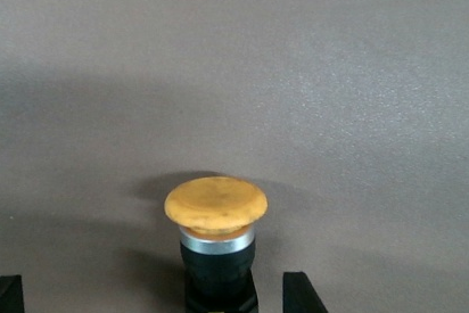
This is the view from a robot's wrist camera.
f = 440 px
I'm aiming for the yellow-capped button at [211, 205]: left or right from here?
Horizontally, the yellow-capped button at [211, 205] is offset from the gripper to the right.

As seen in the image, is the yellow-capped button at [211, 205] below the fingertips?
No.

